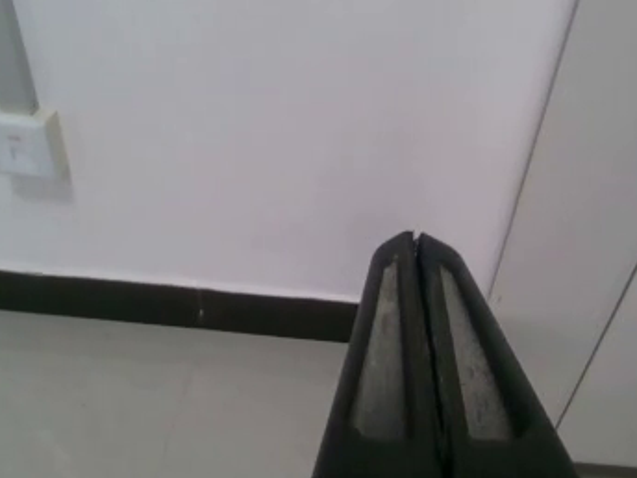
- camera to the spot at pixel 284,82 distance pls
[A] 0.398 m
[B] 0.695 m
- [B]
- Which one is more in the foreground, the spot at pixel 128,343 or the spot at pixel 182,160?
[A] the spot at pixel 182,160
[B] the spot at pixel 128,343
- [A]
- how far is the spot at pixel 182,160 from the spot at pixel 284,82 in real life
[A] 0.285 m
[B] 0.159 m
[C] 0.089 m
- [B]
- How much distance separates the camera from the spot at pixel 58,58?
[A] 0.694 m
[B] 0.400 m
- [A]
